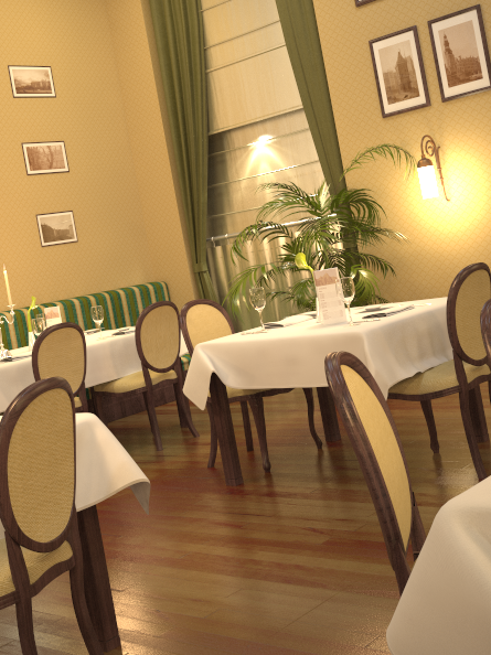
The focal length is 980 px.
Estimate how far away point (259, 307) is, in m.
5.150
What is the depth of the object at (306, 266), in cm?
516.4
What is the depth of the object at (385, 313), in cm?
491.0
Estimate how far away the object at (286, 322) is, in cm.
532.8
